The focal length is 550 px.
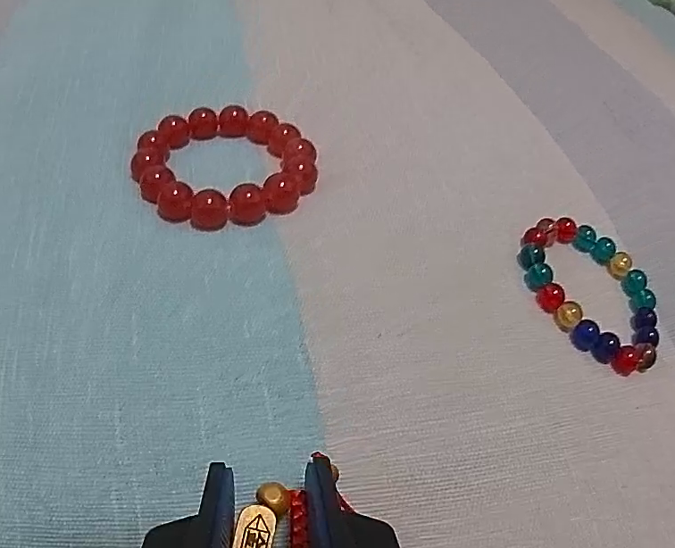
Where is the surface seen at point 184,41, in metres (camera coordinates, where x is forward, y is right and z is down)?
(0.281, -0.081, -0.133)

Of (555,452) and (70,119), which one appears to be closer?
(555,452)

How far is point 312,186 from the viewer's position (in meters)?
0.206

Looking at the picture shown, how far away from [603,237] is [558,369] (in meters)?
0.073

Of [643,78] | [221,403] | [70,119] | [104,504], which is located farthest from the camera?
[643,78]

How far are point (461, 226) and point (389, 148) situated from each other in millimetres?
50

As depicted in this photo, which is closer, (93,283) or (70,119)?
(93,283)

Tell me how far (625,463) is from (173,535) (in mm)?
143

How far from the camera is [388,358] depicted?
0.164 meters

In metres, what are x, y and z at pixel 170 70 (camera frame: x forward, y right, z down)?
(0.258, -0.081, -0.106)

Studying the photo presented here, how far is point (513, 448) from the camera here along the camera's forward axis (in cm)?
15.1

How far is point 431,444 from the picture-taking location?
148 millimetres

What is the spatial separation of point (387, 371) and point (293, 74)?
0.172 metres

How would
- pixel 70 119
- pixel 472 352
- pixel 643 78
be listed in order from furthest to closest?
pixel 643 78 → pixel 70 119 → pixel 472 352

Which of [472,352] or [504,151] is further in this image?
[504,151]

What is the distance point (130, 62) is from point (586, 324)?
246mm

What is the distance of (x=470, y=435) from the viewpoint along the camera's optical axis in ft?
0.497

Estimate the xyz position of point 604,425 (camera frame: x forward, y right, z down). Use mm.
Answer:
(162, 90, 46)

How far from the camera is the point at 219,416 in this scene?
142 mm

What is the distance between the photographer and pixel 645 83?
36.4cm

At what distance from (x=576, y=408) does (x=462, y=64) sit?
8.61 inches

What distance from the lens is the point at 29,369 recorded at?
5.53 inches

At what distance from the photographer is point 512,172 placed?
238 mm
